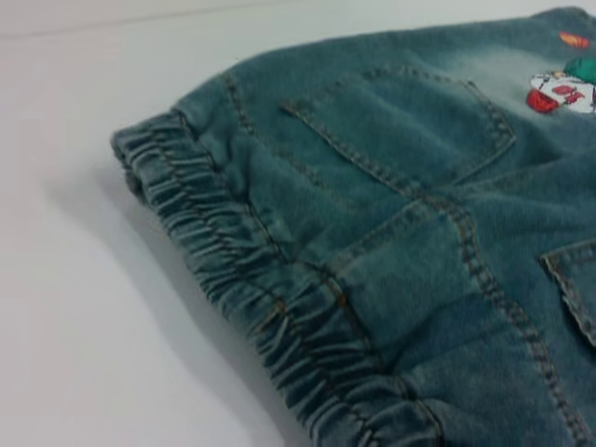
> Need depth of point (327, 79) from the camera.
15.2 in
> Looking at this photo, is point (573, 120) farther from the camera than point (69, 177)? Write 1 for yes and 0 for no.
1
> For the log: distance between point (171, 175) and point (475, 394)?
6.6 in
> i need the depth for point (475, 394)
8.8 in
> Work out which of point (459, 176) and point (171, 175) is closer to the camera.
point (171, 175)
> From this vantage point, how far off is point (111, 277)?
10.1 in
> Give the 3D distance separating point (111, 277) and point (327, 79).
8.2 in
